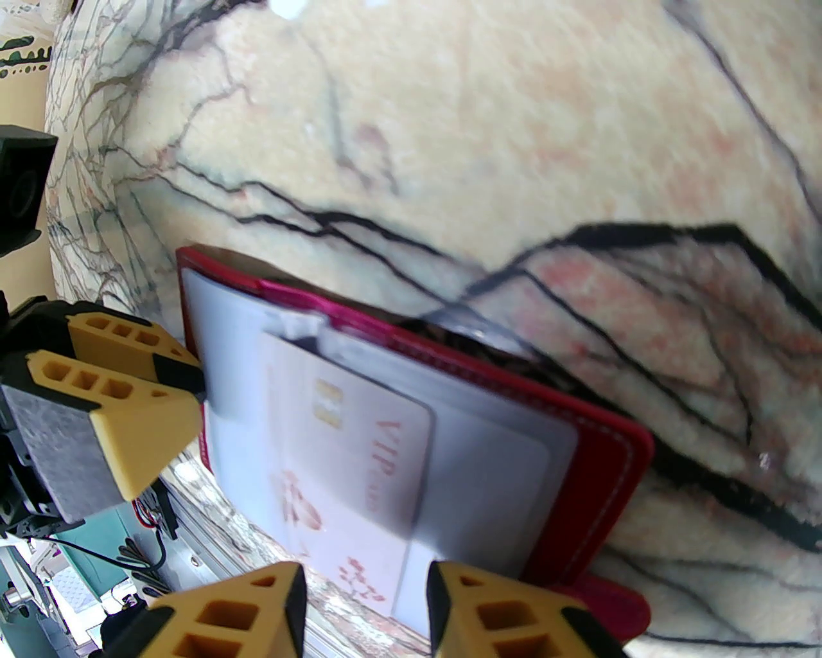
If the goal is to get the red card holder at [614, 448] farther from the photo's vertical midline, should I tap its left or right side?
left
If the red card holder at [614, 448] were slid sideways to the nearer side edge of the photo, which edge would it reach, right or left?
right
